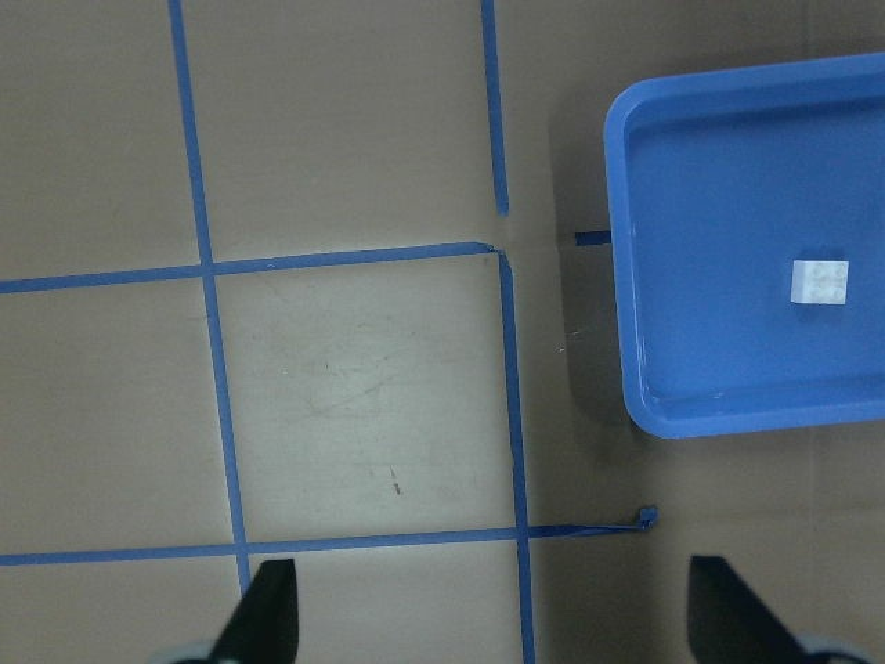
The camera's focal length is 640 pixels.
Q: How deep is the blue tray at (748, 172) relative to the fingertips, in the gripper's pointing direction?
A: 35.4 cm
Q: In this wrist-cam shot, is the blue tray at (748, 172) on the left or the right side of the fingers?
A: right
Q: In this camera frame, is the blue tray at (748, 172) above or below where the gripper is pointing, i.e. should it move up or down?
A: up
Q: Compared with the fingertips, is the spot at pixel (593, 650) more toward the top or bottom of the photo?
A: bottom
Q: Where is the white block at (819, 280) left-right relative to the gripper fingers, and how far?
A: 26.6 cm right
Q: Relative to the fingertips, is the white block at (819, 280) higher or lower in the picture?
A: higher
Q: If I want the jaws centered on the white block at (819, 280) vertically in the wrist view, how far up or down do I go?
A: 6.2 cm up
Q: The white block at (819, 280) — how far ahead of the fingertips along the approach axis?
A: 33.4 cm
